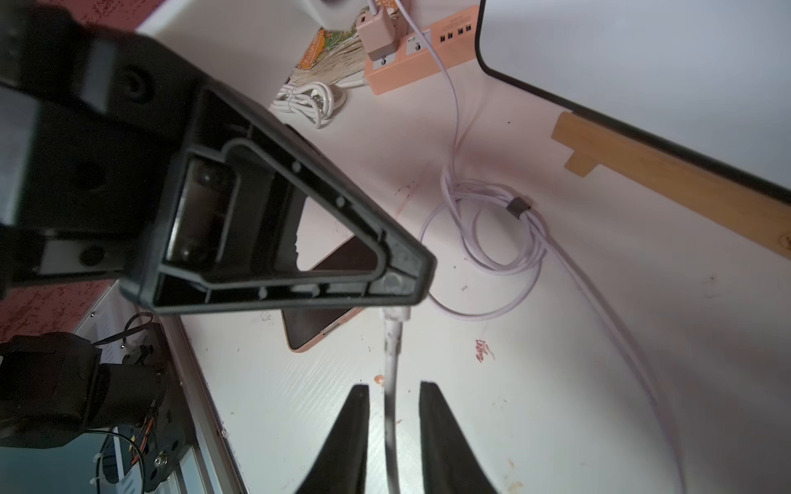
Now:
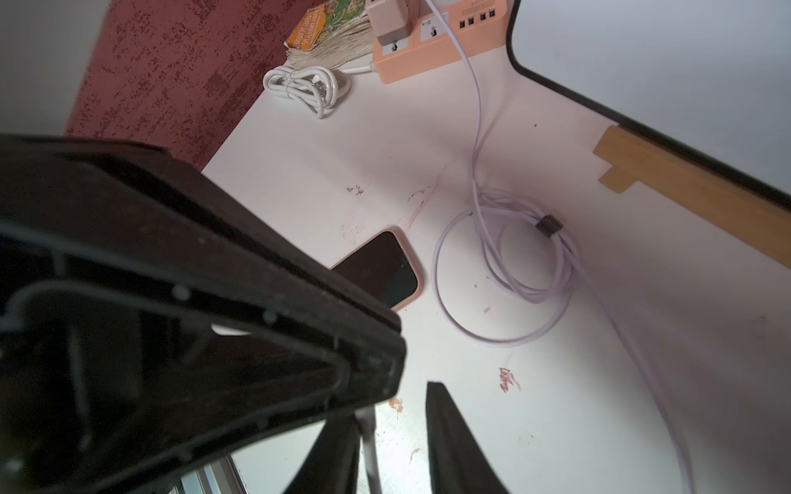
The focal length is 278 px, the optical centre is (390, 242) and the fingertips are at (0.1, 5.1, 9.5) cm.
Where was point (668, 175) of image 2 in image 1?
[612, 150]
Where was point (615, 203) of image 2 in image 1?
[580, 185]
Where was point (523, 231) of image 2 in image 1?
[496, 214]
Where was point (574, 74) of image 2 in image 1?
[530, 70]
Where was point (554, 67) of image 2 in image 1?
[514, 66]
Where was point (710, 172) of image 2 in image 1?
[650, 146]
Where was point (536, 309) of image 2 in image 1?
[509, 284]
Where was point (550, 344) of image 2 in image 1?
[522, 314]
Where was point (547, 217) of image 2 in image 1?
[516, 200]
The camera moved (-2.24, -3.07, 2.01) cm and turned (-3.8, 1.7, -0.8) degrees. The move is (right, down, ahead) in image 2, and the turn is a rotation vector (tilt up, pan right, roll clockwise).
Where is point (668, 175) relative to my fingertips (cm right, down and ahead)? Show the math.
Match in image 1: (612, 150)
Lens distortion: small
With the camera's turn undone = (612, 150) rotated by (3.8, -1.7, 0.8) degrees = (605, 135)
Shift in x = 605 - 668 = -63 px
Pixels from centre = 605 - 390 = 215 px
Depth = (focal length * move right - pixels from centre * move ahead) / shift = (278 * (-2.24) - 215 * 2.01) / (-63) = (-622.72 - 432.15) / (-63) = -1054.87 / (-63) = 16.7 cm
Right of the camera ~ 16.8 cm
Down from the camera ~ -3.8 cm
Offset = (right, down, depth) - fingertips = (16.8, -3.8, 16.7) - (0.1, 5.1, 9.5) = (16.7, -8.9, 7.2) cm
Is that point where the fingertips would close? no
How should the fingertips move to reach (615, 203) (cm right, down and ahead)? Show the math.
Match in image 1: (580, 185)
Lens distortion: small
With the camera's turn undone = (580, 185) rotated by (3.8, -1.7, 0.8) degrees = (572, 169)
Shift in x = 572 - 615 = -43 px
Pixels from centre = 572 - 390 = 182 px
Depth = (focal length * move right - pixels from centre * move ahead) / shift = (278 * (-2.24) - 182 * 2.01) / (-43) = (-622.72 - 365.82) / (-43) = -988.54 / (-43) = 23.0 cm
Right of the camera ~ 18.7 cm
Down from the camera ~ -3.0 cm
Offset = (right, down, depth) - fingertips = (18.7, -3.0, 23.0) - (0.1, 5.1, 9.5) = (18.6, -8.1, 13.5) cm
Is that point where the fingertips would close? no
